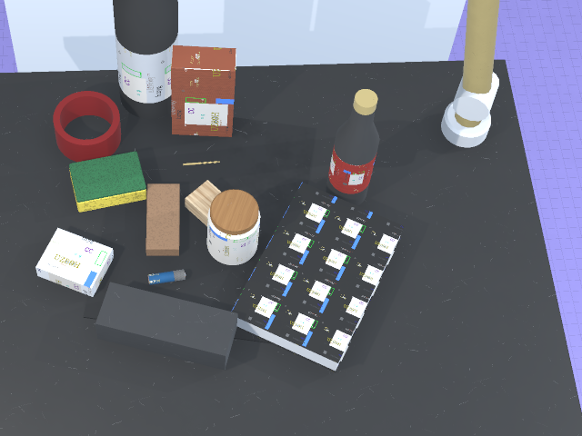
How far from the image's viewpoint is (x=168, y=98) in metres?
1.824

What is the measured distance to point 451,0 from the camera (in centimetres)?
222.2

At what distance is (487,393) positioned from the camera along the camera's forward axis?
1.668 m

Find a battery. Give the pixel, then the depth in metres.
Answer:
[166, 277], 1.702 metres

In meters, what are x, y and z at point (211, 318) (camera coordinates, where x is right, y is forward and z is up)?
(-0.105, 1.639, -0.133)

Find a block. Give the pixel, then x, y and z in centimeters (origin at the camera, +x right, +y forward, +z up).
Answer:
(166, 325), at (-16.3, 162.9, -14.1)

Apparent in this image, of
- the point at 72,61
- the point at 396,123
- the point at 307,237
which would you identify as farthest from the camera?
the point at 72,61

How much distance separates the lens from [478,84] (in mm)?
1752

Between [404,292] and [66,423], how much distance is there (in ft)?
1.622

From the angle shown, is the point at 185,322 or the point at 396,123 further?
the point at 396,123

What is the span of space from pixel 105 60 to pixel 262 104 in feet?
1.693

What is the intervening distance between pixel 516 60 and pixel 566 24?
0.577 feet

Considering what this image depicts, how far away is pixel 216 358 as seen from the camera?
1.626 meters

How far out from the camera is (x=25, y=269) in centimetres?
171.0

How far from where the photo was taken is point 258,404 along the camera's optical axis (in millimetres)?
1636

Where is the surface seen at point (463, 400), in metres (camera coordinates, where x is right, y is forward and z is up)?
(0.231, 1.660, -0.244)

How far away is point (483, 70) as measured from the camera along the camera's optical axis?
1.729 metres

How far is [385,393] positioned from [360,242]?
0.215 meters

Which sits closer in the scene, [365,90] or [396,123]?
[365,90]
